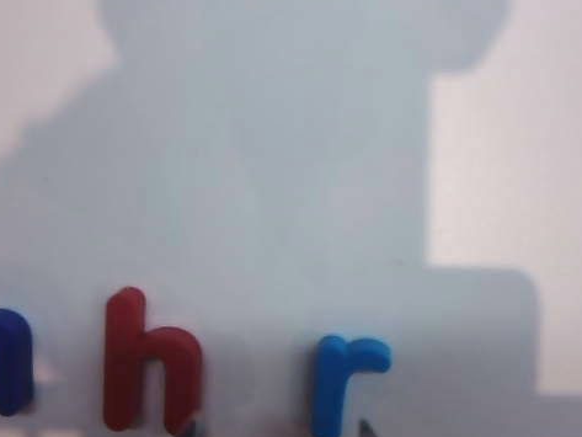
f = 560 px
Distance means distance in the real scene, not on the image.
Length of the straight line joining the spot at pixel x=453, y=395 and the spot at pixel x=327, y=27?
About 3.4 in
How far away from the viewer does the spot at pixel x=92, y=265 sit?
About 5.2 in
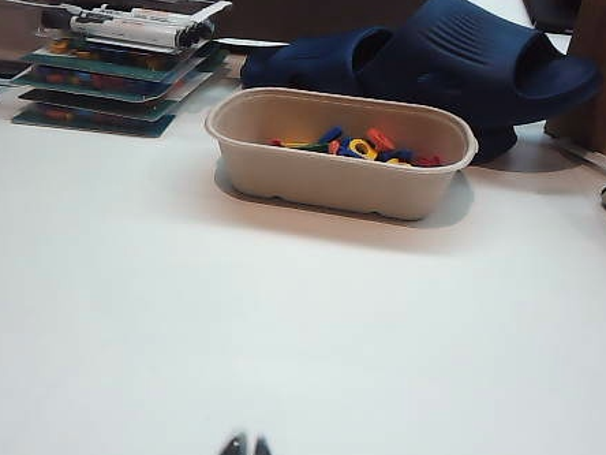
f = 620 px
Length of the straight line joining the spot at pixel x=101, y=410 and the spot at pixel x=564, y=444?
About 8.1 in
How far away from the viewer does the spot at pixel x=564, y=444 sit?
About 11.0 in
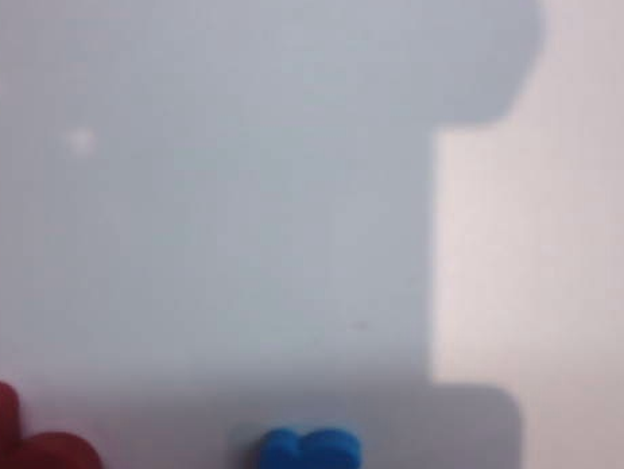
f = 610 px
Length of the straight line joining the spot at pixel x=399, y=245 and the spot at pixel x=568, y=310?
About 1.1 in
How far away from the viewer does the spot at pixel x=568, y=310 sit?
About 3.8 in
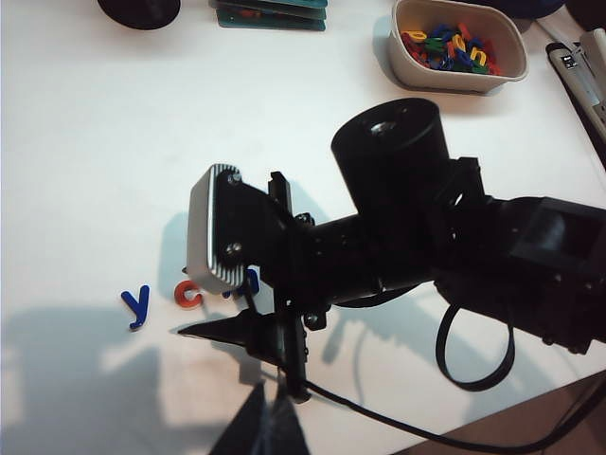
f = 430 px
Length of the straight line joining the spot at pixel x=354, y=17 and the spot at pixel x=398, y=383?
About 17.4 in
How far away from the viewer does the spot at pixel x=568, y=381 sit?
About 18.4 in
